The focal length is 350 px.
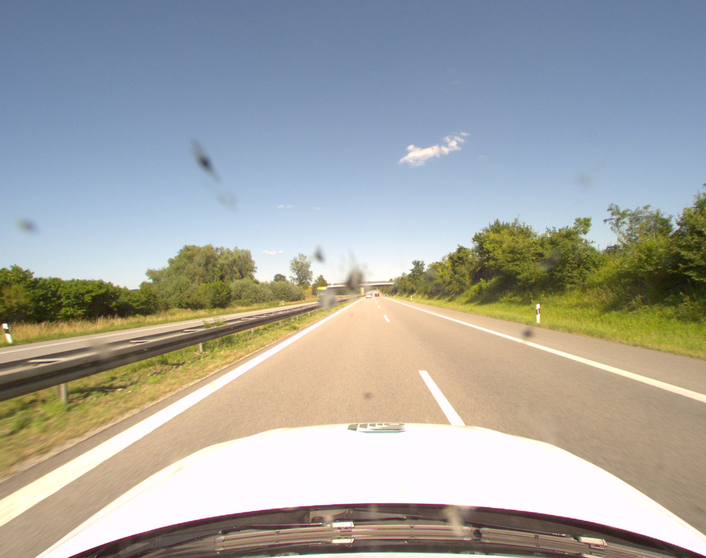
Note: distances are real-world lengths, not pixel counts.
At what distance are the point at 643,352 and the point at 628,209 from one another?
666 inches

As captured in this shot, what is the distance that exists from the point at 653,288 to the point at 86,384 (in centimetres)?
1833

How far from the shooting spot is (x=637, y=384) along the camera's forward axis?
5246 millimetres

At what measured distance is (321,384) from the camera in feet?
19.2

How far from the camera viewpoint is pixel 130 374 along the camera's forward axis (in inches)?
264

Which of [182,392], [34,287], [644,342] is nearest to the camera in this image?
[182,392]

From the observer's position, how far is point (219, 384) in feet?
19.7

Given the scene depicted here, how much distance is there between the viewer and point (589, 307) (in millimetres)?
16613

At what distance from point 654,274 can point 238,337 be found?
1691 cm

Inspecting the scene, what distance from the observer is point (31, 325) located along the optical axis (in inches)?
959

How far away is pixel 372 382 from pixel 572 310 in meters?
16.2

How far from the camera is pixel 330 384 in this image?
576 cm

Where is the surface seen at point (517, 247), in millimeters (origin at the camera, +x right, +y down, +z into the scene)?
(12733, -2348, 26388)

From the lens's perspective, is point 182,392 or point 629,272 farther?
point 629,272

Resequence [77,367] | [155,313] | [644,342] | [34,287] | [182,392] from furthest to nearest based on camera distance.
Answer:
[155,313] > [34,287] > [644,342] > [182,392] > [77,367]

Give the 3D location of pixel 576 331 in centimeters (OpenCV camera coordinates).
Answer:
(817, 188, 1220)

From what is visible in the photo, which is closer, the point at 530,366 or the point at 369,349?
the point at 530,366

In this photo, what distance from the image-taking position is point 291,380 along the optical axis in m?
6.15

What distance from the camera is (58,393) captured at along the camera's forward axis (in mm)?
5722

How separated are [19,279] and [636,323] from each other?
3909cm

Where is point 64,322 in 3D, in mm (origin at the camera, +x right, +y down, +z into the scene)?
(-24118, 3691, 30676)

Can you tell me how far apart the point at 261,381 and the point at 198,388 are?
3.23ft
